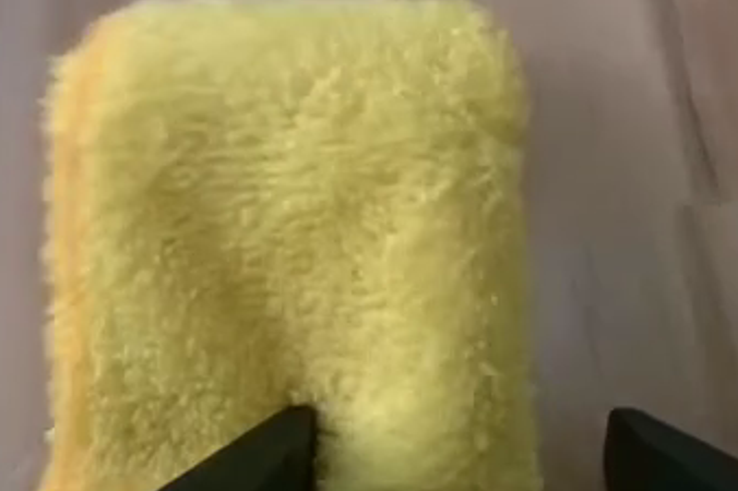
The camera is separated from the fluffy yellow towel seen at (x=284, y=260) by 10 cm.
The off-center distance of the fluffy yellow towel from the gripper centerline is 3 cm to the left.
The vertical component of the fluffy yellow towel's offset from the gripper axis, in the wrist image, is 3 cm up.
